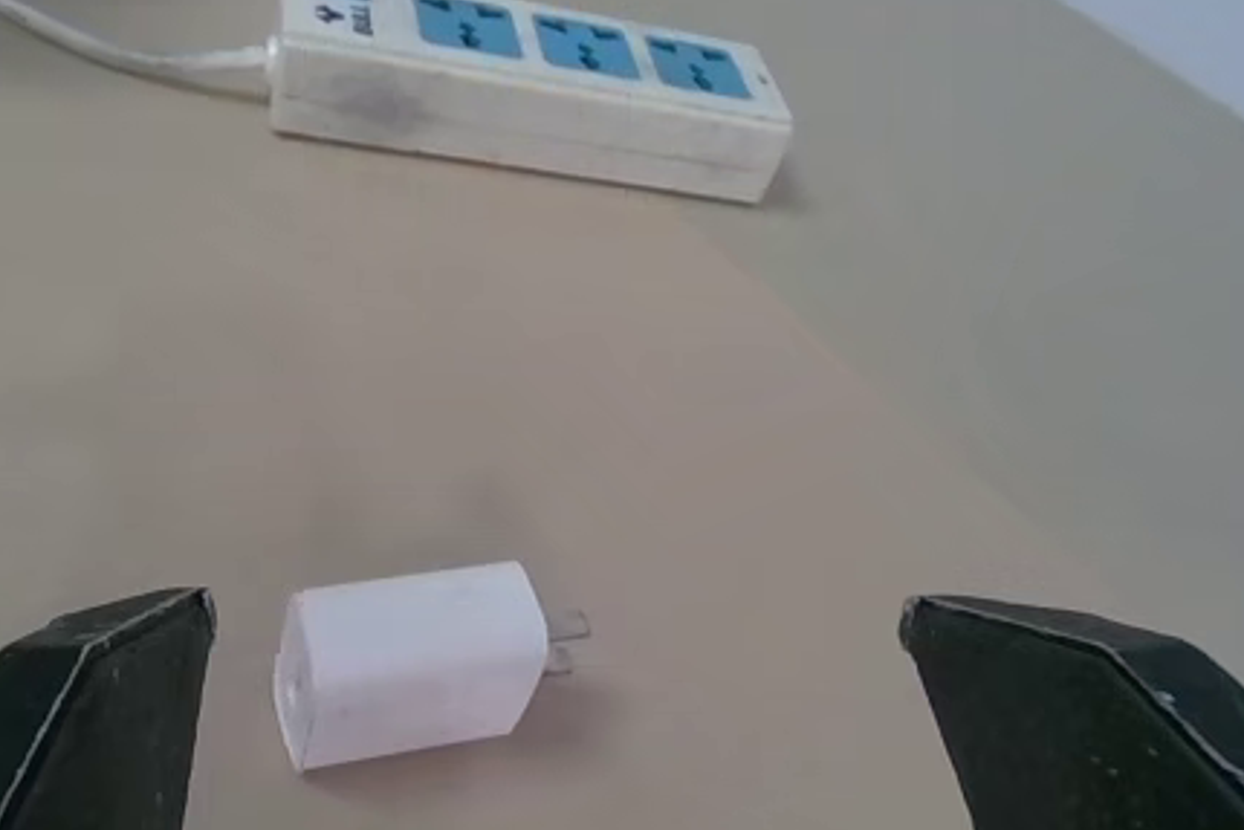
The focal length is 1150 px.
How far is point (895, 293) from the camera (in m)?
0.398
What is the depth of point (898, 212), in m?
0.434
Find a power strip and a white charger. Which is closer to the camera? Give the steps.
Power strip: pixel (383, 59), depth ≈ 34.2 cm
White charger: pixel (415, 660), depth ≈ 20.3 cm
Compare the depths: 20.3 < 34.2
Closer to the camera: white charger
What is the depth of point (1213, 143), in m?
0.581
